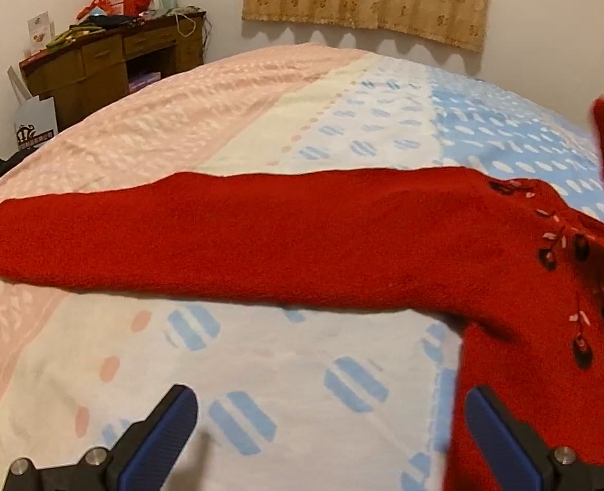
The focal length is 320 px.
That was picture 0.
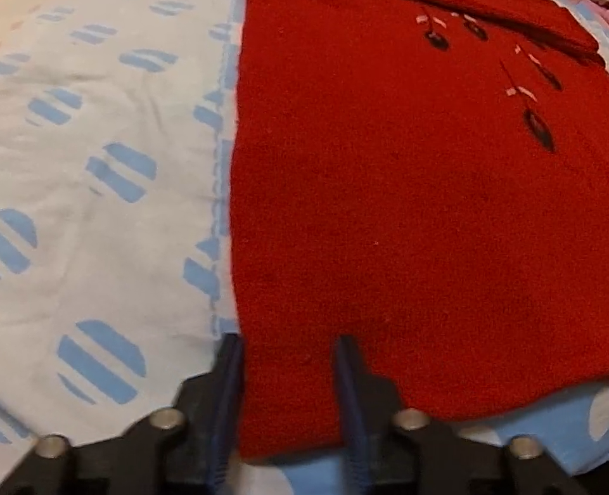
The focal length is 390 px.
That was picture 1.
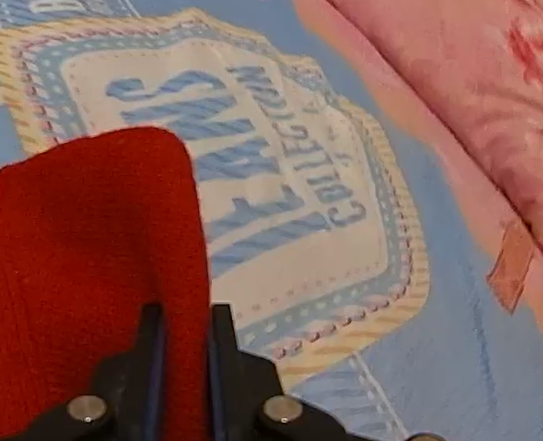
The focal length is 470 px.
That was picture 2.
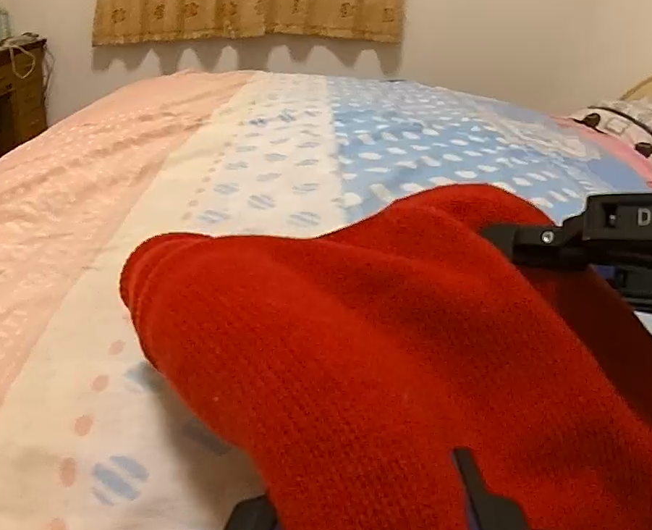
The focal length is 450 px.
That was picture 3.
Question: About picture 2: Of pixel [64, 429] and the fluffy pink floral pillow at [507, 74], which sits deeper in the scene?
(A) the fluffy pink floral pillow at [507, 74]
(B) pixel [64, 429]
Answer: (A)

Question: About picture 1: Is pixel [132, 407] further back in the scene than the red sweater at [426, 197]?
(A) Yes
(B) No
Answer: (B)

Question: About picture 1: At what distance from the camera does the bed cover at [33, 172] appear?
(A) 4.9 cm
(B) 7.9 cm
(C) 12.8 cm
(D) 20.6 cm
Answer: (C)

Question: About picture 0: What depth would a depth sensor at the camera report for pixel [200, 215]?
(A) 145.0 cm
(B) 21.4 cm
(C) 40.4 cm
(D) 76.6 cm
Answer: (B)

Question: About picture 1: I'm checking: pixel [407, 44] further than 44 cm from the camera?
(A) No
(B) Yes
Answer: (A)

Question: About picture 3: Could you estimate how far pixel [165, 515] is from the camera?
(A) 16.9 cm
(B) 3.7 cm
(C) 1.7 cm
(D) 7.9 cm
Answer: (A)

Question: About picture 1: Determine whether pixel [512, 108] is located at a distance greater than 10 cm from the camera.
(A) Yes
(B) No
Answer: (A)

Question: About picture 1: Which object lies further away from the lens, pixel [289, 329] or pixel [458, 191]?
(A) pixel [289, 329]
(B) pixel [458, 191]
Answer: (B)

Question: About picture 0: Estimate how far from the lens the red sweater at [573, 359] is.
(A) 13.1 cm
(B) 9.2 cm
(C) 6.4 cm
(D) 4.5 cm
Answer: (A)

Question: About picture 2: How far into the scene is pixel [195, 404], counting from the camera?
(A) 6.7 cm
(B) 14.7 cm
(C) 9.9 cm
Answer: (C)

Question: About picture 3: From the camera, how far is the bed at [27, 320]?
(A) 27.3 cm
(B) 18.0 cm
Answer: (A)

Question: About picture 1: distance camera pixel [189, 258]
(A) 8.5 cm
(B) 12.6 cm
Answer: (B)

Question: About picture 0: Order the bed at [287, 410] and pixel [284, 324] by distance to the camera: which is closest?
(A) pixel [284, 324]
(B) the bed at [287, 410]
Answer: (B)

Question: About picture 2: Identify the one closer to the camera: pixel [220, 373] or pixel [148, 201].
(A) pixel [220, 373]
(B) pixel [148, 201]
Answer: (A)

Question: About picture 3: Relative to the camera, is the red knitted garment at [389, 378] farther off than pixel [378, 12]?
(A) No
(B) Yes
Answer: (A)

